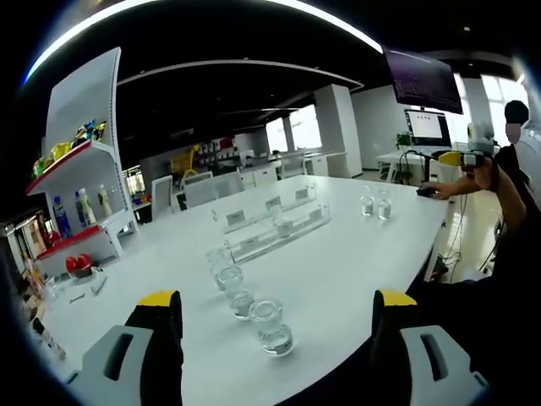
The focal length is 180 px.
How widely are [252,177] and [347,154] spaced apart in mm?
2617

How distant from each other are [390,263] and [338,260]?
4.67 inches

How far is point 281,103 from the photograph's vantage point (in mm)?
5037

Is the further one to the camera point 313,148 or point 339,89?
point 313,148

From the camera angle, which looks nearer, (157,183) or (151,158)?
(157,183)

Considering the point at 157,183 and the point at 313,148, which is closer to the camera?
the point at 157,183

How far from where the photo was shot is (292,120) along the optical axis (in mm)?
5413

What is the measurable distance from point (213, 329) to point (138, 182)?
19.123 ft

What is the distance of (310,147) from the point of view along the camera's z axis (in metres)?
5.345

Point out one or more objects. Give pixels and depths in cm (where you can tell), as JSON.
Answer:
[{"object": "white tabletop", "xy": [355, 262], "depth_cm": 34.2}, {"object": "clear reagent rack", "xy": [275, 224]}]

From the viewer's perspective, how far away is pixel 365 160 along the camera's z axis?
4.911 metres

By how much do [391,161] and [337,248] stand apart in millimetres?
2191

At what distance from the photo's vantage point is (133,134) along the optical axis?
3503mm

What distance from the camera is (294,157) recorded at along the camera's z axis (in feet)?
9.805

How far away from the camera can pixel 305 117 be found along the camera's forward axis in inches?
202.35

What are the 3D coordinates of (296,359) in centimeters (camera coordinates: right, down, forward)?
(2.7, 20.2, 17.0)

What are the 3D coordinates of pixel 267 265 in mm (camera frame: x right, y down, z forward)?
(-20, 138, 405)

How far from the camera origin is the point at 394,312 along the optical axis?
2.63 inches
